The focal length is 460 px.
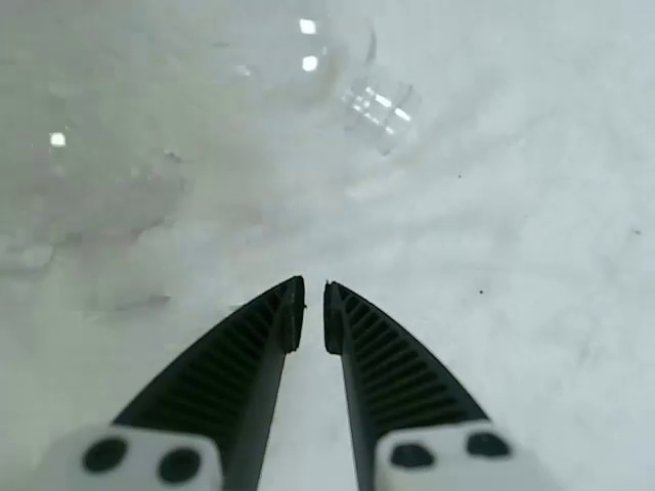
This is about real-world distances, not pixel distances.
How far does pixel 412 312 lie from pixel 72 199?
117mm

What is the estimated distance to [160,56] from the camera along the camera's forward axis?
13.6 cm

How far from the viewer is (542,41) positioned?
0.438 feet

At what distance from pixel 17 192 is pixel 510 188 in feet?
0.512

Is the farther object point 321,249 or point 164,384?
point 321,249

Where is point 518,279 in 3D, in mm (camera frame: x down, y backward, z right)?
(11, -154, 61)

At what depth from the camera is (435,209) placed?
148 mm

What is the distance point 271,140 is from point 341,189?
0.086ft

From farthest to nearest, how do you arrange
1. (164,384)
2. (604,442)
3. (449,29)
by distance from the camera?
(604,442), (449,29), (164,384)

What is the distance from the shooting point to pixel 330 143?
0.467 ft

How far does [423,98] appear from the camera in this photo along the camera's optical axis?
138 millimetres

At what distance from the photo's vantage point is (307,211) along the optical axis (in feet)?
0.488

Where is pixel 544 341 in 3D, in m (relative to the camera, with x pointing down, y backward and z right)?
(0.033, -0.161, 0.073)

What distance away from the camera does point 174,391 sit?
0.092m

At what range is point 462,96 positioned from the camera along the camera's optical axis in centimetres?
13.8

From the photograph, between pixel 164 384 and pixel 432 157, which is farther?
pixel 432 157

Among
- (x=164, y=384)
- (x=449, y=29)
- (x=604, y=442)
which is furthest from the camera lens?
(x=604, y=442)

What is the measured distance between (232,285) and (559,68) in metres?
0.121

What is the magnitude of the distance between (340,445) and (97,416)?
0.091 meters

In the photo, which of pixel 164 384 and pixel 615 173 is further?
pixel 615 173

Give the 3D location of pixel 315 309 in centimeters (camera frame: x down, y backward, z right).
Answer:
(2.2, -15.9, -0.7)

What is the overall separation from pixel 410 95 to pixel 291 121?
1.45 inches

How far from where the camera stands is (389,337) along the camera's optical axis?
114mm
